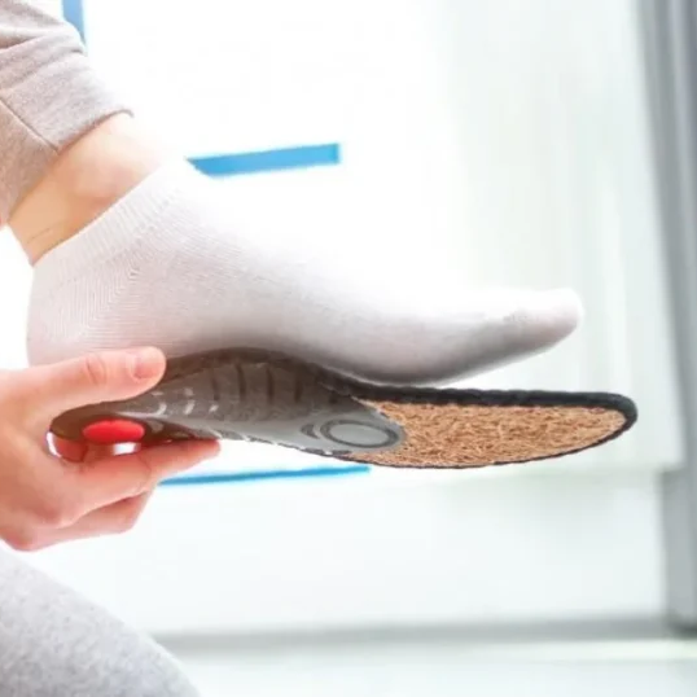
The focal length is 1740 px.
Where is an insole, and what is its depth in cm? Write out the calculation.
Position in the image: (351, 413)
Opposite edges: (60, 417), (630, 425)
Apparent size = √((630 − 60)² + (425 − 417)²) = 570 px
Actual size ≈ 24.5 cm
Distance = focal length × actual size ÷ apparent size = 1740 × 24.5 ÷ 570 = 74.8 cm
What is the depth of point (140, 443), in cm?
86.5
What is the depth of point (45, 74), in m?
0.747
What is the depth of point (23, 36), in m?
0.748
